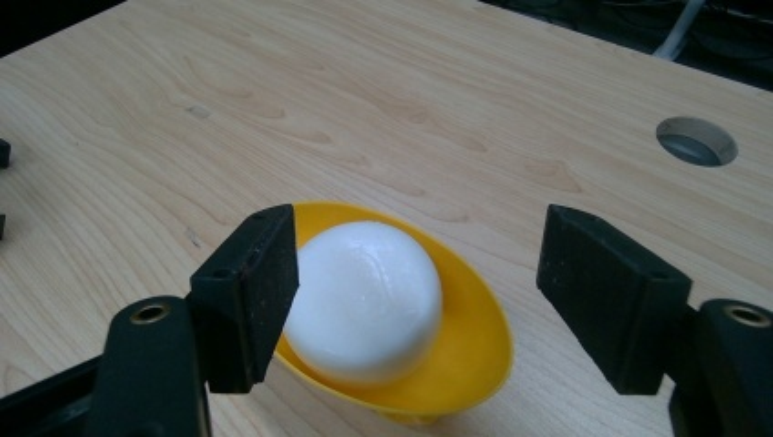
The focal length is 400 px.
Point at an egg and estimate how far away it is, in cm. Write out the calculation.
Location: (363, 319)
Edge pixels: (351, 382), (380, 223)
Size in pixels = sqrt((380 - 351)^2 + (382 - 223)^2) = 162 px
Physical size ≈ 6.3 cm
Depth = focal length * physical size / size in pixels = 400 * 6.3 / 162 = 15.6 cm
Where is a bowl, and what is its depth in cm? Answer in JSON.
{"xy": [458, 377], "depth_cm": 15.2}
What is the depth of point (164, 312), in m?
0.065
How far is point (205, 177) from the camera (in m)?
0.276
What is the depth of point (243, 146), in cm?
29.2
